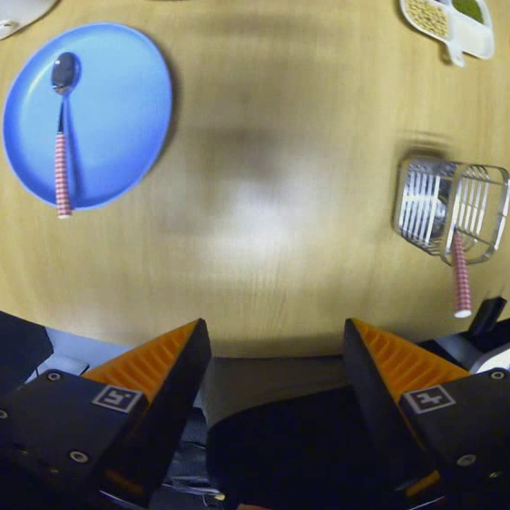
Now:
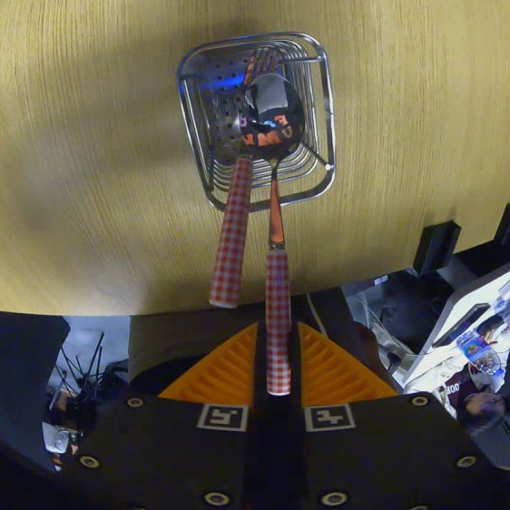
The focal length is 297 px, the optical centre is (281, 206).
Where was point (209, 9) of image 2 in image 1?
[415, 117]
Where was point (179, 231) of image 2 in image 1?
[335, 282]
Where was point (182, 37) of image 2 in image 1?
[396, 133]
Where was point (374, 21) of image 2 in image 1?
[493, 148]
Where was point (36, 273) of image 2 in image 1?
[152, 298]
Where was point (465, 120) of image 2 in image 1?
out of view
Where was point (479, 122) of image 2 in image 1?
out of view
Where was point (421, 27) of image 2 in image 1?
out of view
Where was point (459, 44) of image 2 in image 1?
out of view
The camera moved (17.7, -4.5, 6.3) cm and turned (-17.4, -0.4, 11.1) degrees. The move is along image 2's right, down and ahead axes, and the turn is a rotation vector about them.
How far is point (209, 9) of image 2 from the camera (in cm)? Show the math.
Match in image 1: (415, 117)
Lens distortion: too large to triangulate
Depth by eye ~ 18.1 cm
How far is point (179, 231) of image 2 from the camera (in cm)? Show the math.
Match in image 1: (335, 282)
Lens distortion: too large to triangulate
Depth by eye ~ 28.5 cm
